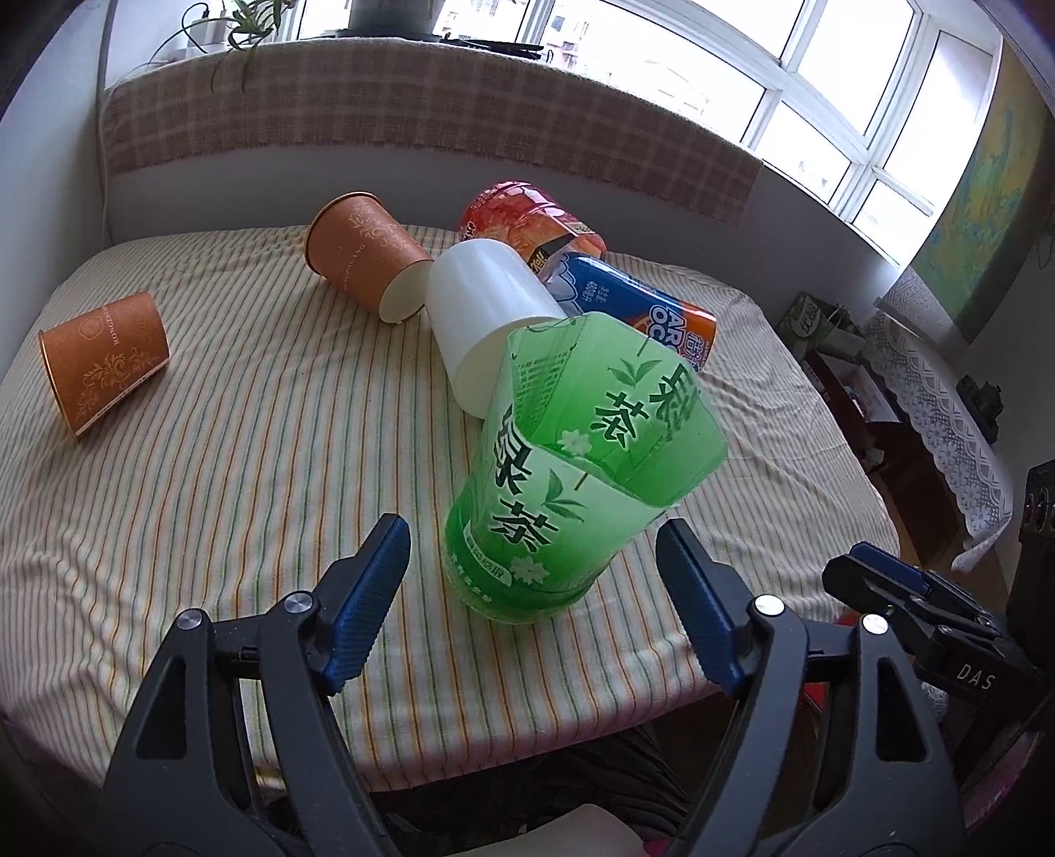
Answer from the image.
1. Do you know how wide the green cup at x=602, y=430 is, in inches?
1.9 in
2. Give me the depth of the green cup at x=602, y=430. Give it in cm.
12.7 cm
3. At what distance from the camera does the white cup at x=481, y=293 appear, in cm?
19.7 cm
